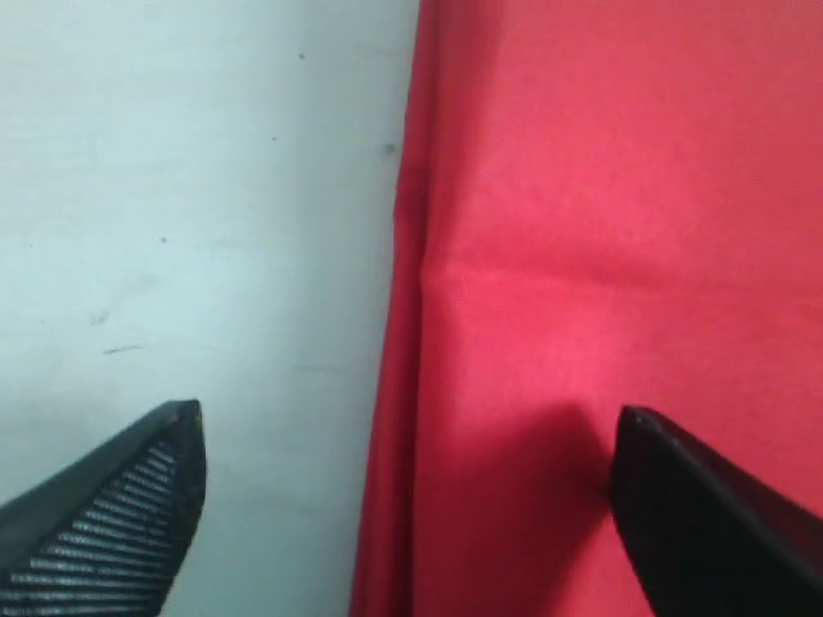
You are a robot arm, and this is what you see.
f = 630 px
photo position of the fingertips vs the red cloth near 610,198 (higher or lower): lower
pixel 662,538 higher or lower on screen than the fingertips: lower
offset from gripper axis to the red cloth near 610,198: 4.1 cm to the right and 4.1 cm up
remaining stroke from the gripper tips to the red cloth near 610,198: 3.2 cm
